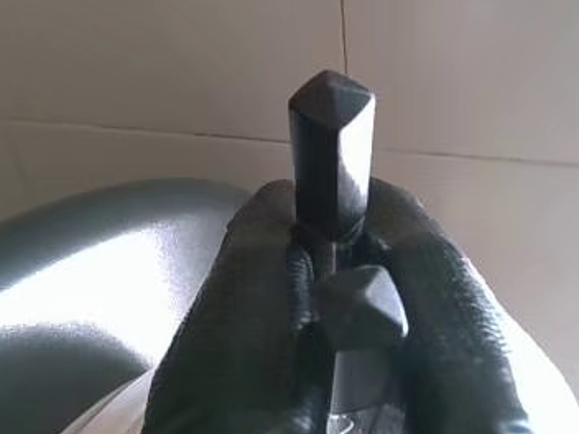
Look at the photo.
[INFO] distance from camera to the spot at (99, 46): 39.7 cm
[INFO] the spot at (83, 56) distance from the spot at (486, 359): 39.0 cm
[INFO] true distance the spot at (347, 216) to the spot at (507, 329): 2.1 cm
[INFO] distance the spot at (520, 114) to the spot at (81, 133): 28.4 cm
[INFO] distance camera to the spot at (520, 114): 34.2 cm
